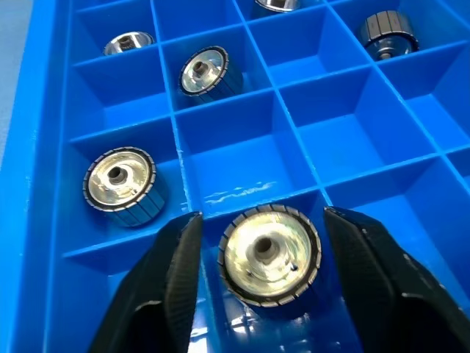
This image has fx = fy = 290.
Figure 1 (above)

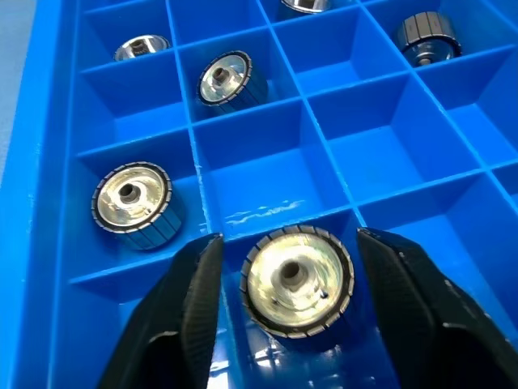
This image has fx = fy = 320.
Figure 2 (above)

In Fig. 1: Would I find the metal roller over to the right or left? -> Left.
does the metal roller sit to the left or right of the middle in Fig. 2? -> Left.
